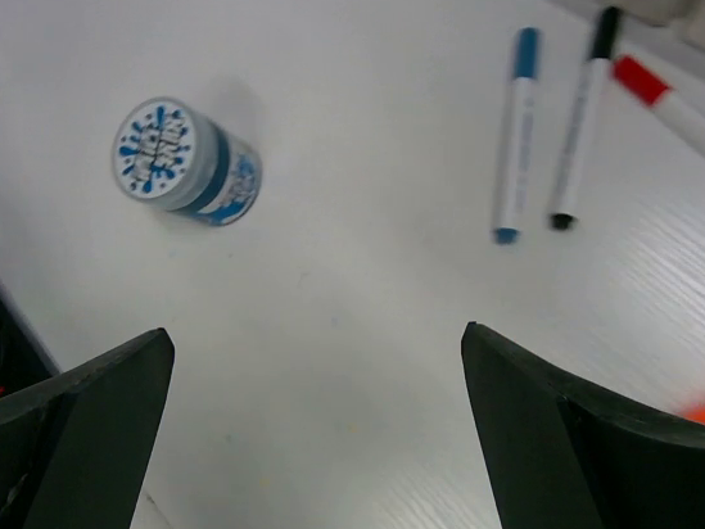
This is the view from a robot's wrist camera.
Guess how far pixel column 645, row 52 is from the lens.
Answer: 27.5 cm
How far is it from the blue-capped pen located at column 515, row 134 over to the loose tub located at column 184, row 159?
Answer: 18.5 cm
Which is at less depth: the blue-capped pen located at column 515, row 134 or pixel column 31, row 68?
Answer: the blue-capped pen located at column 515, row 134
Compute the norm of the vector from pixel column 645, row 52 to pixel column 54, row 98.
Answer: 43.4 cm
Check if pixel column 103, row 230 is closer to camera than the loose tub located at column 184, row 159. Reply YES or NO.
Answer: NO
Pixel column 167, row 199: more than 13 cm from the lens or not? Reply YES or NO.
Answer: YES
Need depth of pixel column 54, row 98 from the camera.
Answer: 42.0 cm
